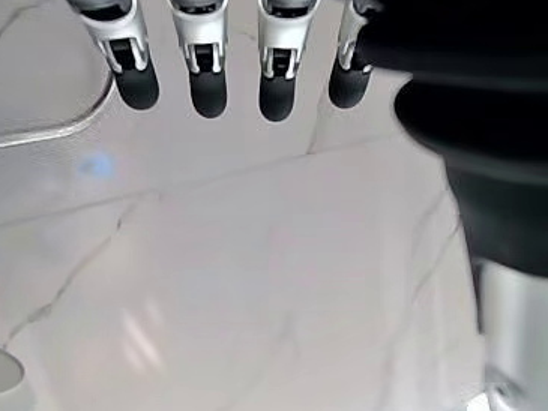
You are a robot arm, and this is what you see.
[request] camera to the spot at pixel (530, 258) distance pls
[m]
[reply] ~0.07 m
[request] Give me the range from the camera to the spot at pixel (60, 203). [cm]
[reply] ~75 cm
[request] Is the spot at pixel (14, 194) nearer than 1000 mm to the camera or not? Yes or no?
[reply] yes
